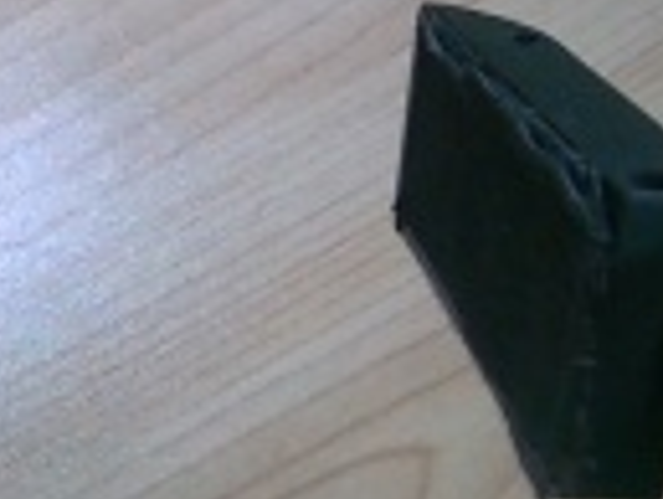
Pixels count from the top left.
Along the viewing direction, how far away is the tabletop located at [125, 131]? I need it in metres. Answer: 0.168
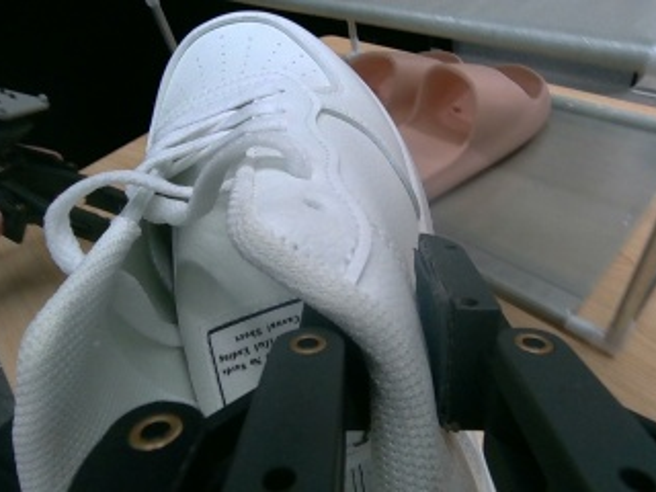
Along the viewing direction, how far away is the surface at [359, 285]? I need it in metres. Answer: 0.078
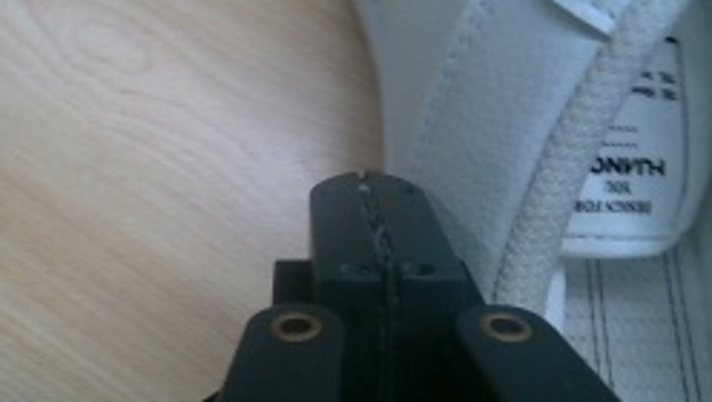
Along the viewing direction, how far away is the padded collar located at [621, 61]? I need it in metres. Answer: 0.090
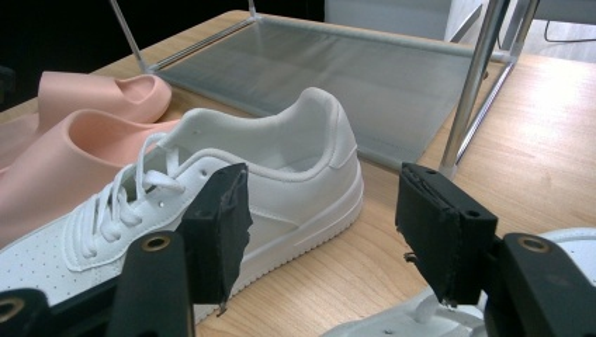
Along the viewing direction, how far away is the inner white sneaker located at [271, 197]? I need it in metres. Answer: 0.186
